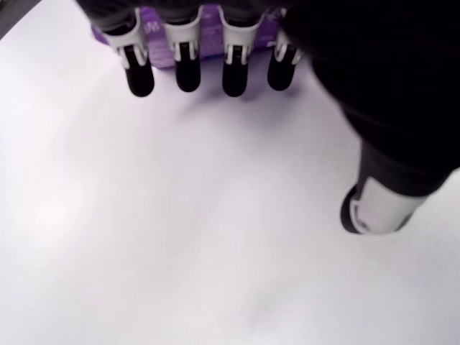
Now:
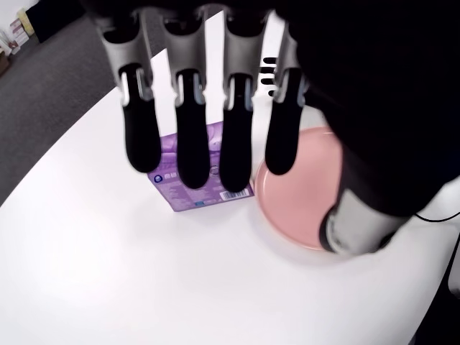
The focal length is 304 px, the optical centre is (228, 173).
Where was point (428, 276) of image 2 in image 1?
out of view
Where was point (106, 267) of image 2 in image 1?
[29, 178]
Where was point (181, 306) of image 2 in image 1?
[154, 255]
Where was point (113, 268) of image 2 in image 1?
[38, 180]
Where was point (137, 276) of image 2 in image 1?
[73, 190]
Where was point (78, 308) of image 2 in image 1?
out of view
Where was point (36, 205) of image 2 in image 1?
out of view
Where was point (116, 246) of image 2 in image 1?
[48, 141]
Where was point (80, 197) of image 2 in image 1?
[19, 83]
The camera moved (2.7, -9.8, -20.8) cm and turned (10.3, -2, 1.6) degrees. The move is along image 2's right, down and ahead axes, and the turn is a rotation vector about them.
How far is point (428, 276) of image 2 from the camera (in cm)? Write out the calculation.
In image 1: out of view, so can't triangulate
Depth by eye: about 30.4 cm
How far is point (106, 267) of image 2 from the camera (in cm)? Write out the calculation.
In image 1: (29, 178)
Lens distortion: too large to triangulate
Depth by eye: about 42.3 cm
